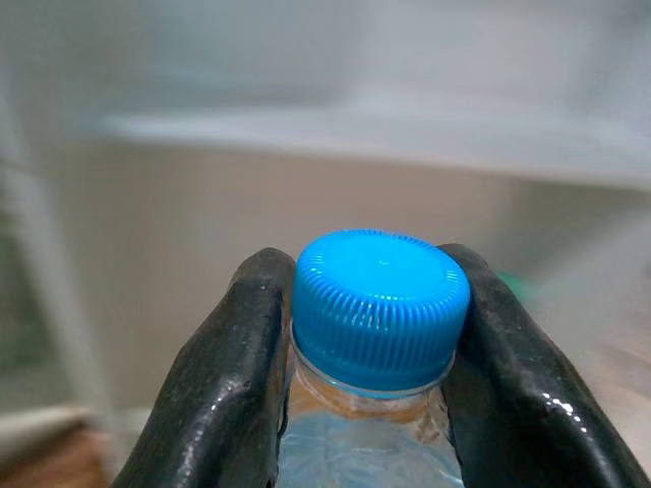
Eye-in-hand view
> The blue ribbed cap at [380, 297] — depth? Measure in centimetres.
Looks like 6.4 centimetres.
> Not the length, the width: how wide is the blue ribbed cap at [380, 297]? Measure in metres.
Looks like 0.029 metres.
